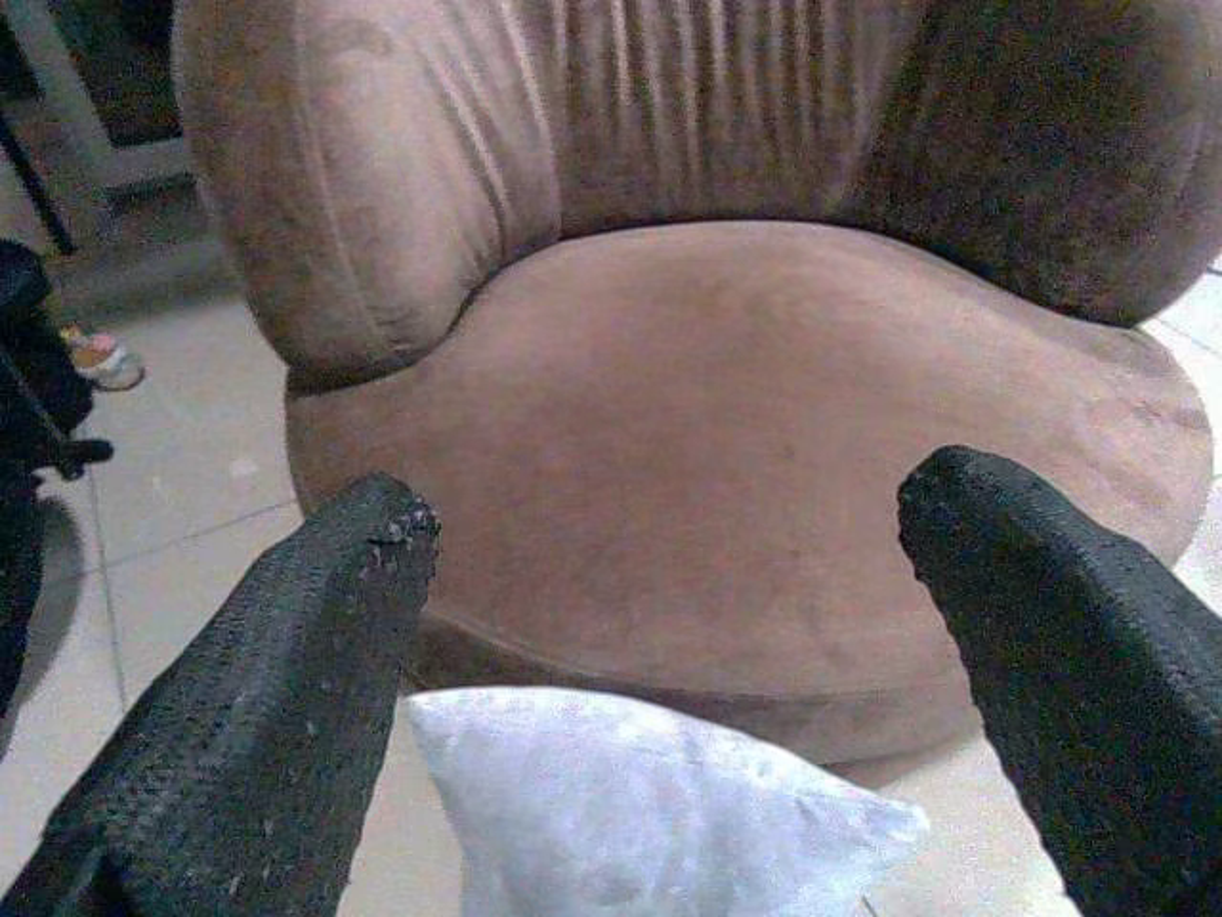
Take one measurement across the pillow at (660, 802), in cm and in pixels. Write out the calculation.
Actual span ~ 25.9 cm
Opposite edges: (443, 802), (900, 802)
Span in pixels = 900 - 443 = 457 px
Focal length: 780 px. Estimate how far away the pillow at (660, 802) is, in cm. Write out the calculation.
Distance from the camera = focal length * actual span / span in pixels = 780 * 25.9 / 457 = 44.2 cm
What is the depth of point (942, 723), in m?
0.563
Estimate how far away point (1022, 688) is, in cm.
7.9
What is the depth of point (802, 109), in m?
0.765
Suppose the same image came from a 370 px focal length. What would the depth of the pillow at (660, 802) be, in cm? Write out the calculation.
Distance from the camera = focal length * actual span / span in pixels = 370 * 25.9 / 457 = 21.0 cm
